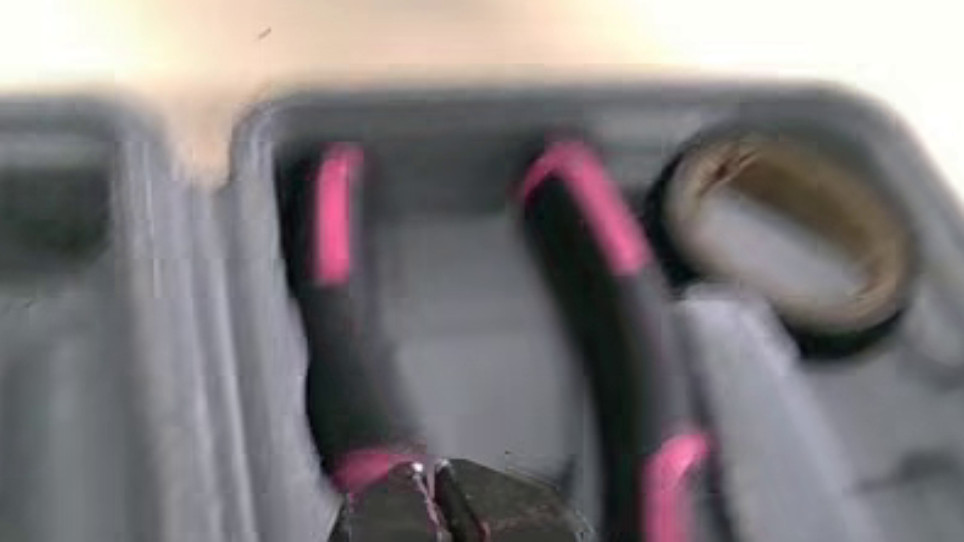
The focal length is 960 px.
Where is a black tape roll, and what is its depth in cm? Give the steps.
Position in the image: (784, 172)
Edge pixels: (672, 164), (905, 308)
Span in the image = √((905 − 672)² + (308 − 164)²) = 274 px
Real span ≈ 4.4 cm
Distance from the camera = focal length × real span ÷ span in the image = 960 × 4.4 ÷ 274 = 15.4 cm
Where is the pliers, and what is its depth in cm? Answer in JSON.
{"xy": [660, 531], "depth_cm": 12.2}
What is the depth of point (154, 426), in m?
0.12
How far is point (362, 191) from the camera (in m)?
0.16
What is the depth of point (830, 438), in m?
0.14
